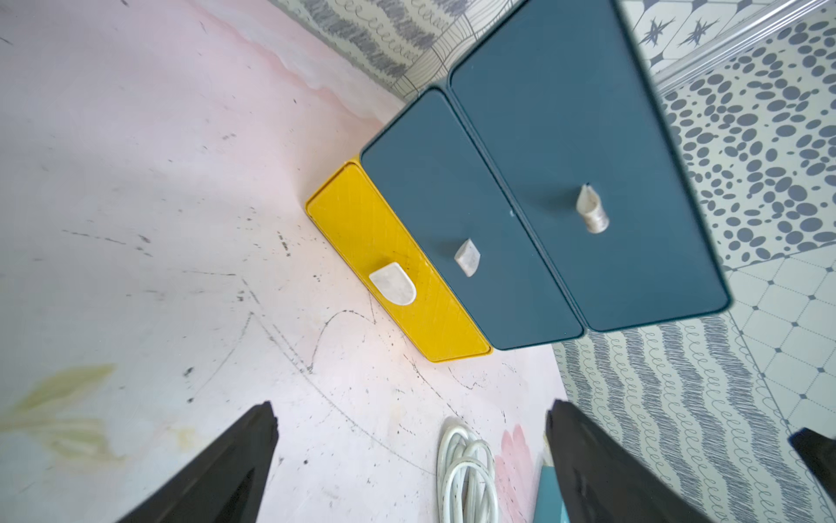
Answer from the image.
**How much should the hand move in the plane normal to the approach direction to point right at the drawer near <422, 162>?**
Move the gripper 1 cm to the right and 5 cm up.

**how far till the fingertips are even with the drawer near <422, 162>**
Close to 12 cm.

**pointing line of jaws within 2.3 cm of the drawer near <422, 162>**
Nope.

